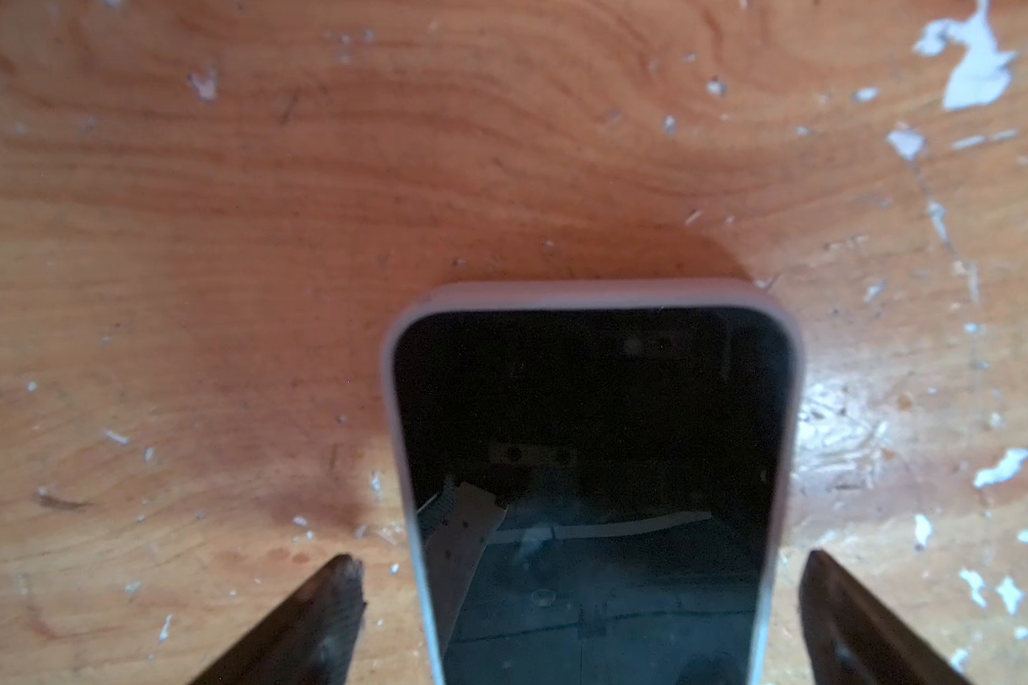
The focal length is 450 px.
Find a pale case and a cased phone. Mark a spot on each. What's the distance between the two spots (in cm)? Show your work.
Pale case: pixel (587, 295), depth ≈ 7.6 cm
Cased phone: pixel (591, 490), depth ≈ 9.3 cm
Difference in the image plane ≈ 3.6 cm
Depth difference = 9.3 - 7.6 = 1.7 cm
Total distance = √(difference in the image plane² + depth difference²) = √(3.6² + 1.7²) = 4.0 cm
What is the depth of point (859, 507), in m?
0.101
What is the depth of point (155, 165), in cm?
8.2
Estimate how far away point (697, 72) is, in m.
0.076
